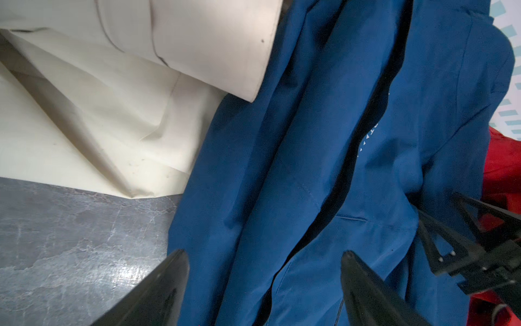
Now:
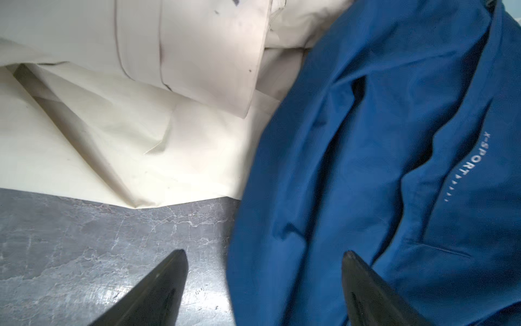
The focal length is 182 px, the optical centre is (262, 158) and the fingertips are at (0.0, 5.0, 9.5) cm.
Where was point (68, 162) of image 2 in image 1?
[55, 147]
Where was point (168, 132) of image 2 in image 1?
[166, 117]
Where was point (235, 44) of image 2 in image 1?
[244, 6]
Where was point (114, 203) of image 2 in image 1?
[109, 192]
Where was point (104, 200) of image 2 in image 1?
[98, 189]
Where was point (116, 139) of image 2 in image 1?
[109, 122]
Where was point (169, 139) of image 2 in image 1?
[167, 125]
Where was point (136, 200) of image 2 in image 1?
[133, 190]
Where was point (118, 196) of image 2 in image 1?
[113, 185]
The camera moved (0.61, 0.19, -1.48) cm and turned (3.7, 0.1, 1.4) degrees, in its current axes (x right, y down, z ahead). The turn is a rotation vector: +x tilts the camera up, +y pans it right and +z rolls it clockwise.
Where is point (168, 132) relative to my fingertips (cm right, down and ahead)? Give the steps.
Match in image 1: (166, 117)
Lens distortion: small
With the camera's turn undone = (166, 117) rotated by (-3.7, -0.1, -1.4) degrees = (166, 131)
Shift in x = 166 − 168 = -2 px, too small to triangulate
Depth by eye ≈ 15.9 cm
Right of the camera ≈ -8.2 cm
Down from the camera ≈ -2.1 cm
Offset = (right, down, depth) − fingertips = (-8.2, -2.1, 15.9) − (0.0, 5.0, 9.5) = (-8.2, -7.1, 6.4) cm
Between the fingers? no
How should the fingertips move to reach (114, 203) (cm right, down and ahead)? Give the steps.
Match in image 1: (109, 192)
Lens distortion: small
With the camera's turn undone = (109, 192) rotated by (-3.7, -0.1, -1.4) degrees = (107, 208)
Shift in x = 107 − 114 = -7 px, too small to triangulate
Depth by eye ≈ 17.3 cm
Right of the camera ≈ -14.1 cm
Down from the camera ≈ 4.0 cm
Offset = (right, down, depth) − fingertips = (-14.1, 4.0, 17.3) − (0.0, 5.0, 9.5) = (-14.1, -1.0, 7.8) cm
Between the fingers? no
